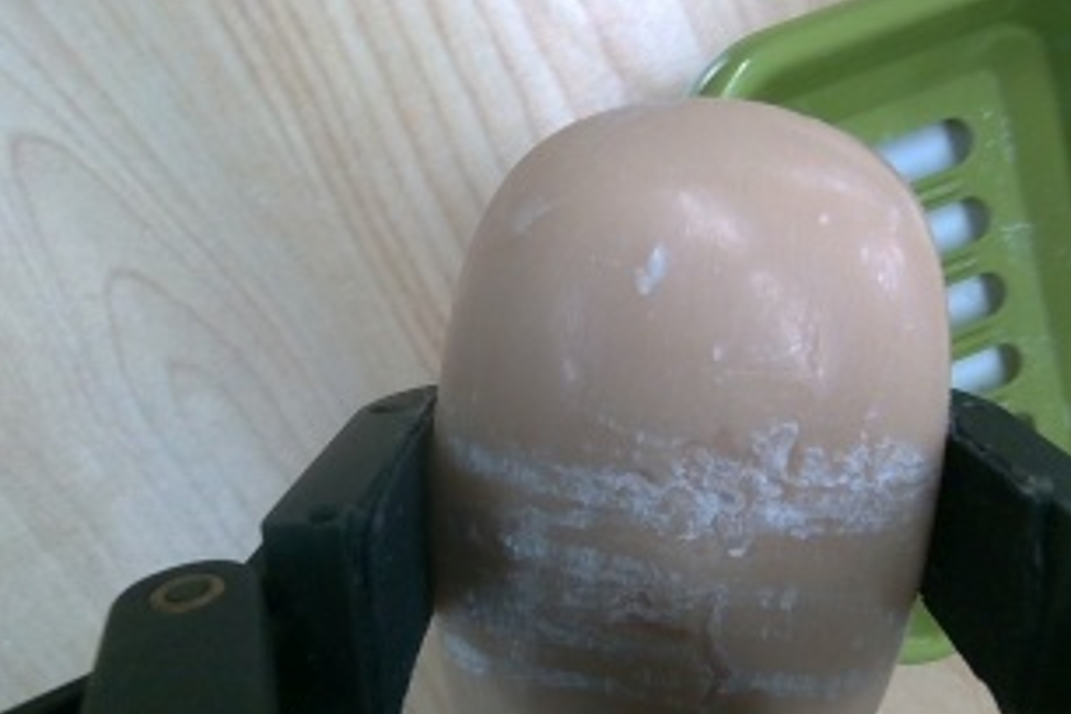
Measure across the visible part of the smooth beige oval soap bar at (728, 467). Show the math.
True size: about 5.4 cm
Edges: (435, 467), (939, 467)
Apparent size = 939 - 435 = 504 px
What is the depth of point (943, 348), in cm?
8.0
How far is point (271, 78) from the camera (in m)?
0.15
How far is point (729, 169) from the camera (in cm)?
7.2
